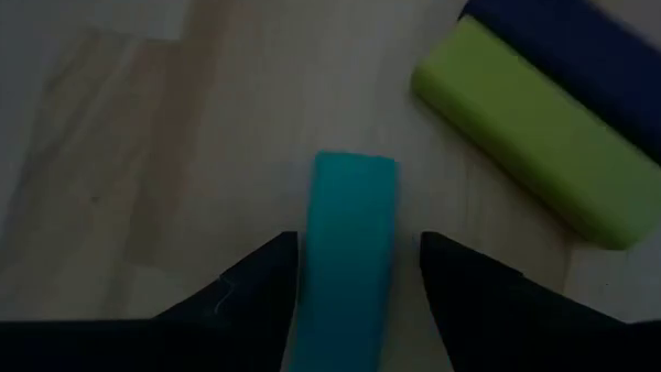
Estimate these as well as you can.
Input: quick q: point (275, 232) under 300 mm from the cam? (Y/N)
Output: Y
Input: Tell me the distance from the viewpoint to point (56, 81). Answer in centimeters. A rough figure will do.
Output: 13
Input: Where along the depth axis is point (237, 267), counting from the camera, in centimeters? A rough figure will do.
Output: 8
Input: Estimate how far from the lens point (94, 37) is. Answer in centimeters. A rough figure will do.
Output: 13
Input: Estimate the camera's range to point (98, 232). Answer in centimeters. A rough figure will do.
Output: 12
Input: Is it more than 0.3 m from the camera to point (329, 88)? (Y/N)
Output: N
